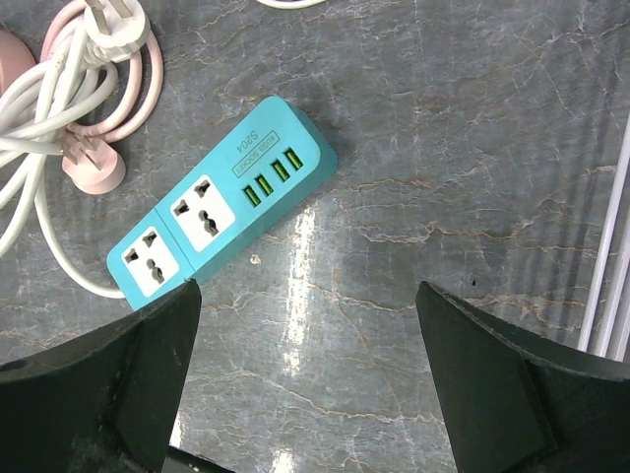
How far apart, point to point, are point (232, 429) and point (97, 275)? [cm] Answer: Roughly 15.4 cm in a straight line.
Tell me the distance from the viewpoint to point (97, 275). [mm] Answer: Somewhere near 294 mm.
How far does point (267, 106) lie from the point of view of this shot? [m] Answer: I'd say 0.206 m.
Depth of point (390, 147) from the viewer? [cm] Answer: Somewhere near 21.6 cm.
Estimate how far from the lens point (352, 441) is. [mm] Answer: That's 235 mm.
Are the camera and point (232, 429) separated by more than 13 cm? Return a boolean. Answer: True
